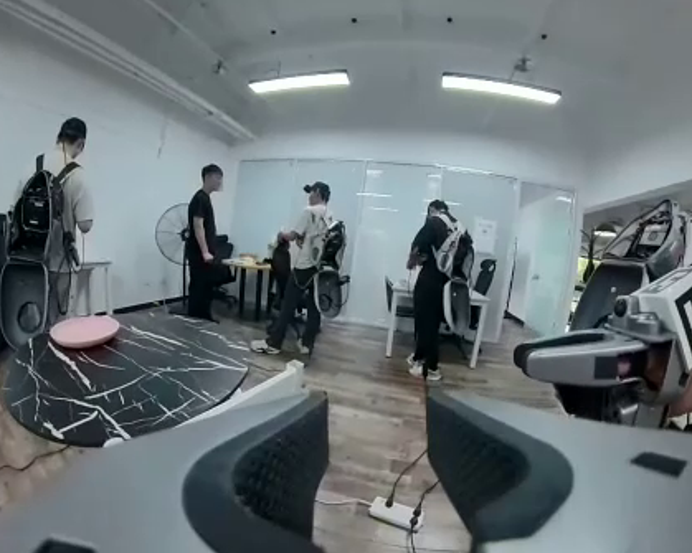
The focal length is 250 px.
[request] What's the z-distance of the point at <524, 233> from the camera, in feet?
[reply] ~9.8 feet
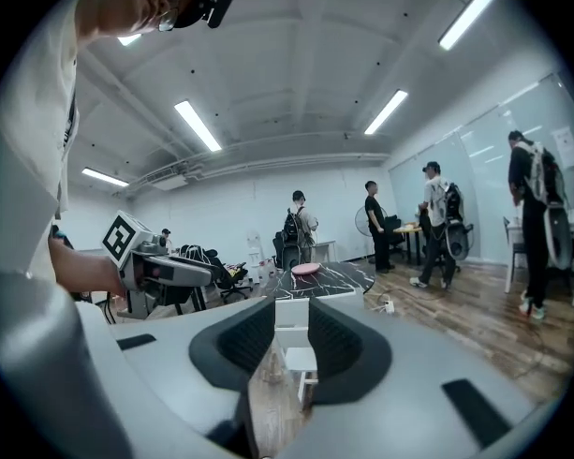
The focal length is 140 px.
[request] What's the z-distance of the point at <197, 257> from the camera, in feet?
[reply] ~5.7 feet
